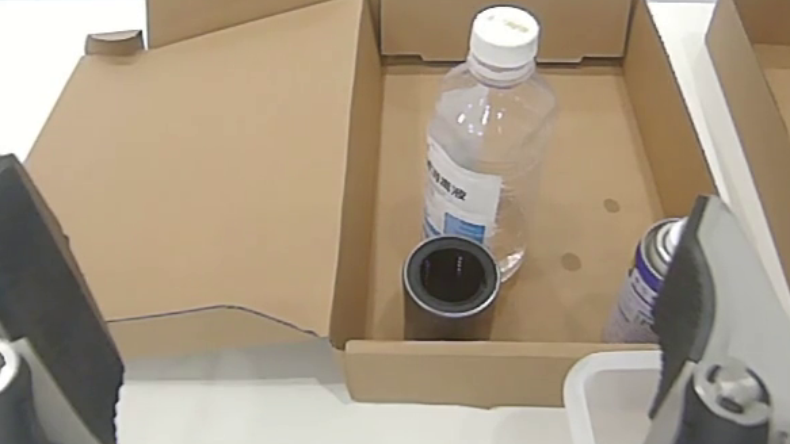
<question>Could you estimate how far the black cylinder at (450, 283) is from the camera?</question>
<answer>about 35.1 cm</answer>
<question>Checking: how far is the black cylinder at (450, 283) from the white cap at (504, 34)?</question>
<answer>about 13.8 cm</answer>
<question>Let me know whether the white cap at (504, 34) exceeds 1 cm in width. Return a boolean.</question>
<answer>true</answer>
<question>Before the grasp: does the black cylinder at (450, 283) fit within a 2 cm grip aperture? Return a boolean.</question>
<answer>false</answer>
